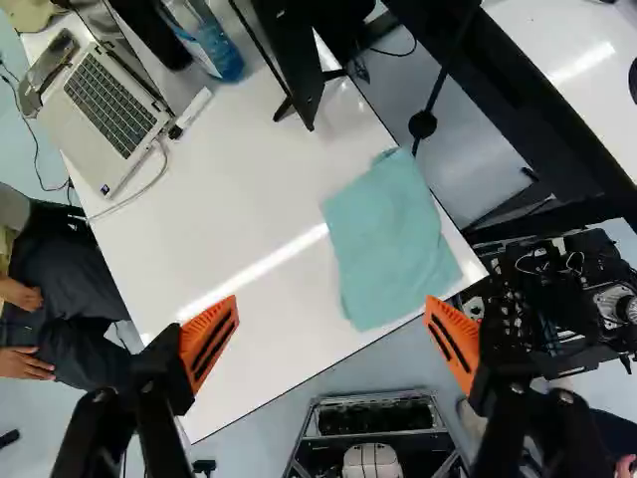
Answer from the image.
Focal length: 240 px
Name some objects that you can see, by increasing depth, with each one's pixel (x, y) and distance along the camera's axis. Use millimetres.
black monitor: [282, 31], 230 mm
blue water bottle: [192, 21], 340 mm
teal cloth: [392, 252], 359 mm
black metal frame: [423, 123], 398 mm
silver laptop: [104, 120], 477 mm
black metal machine: [565, 305], 768 mm

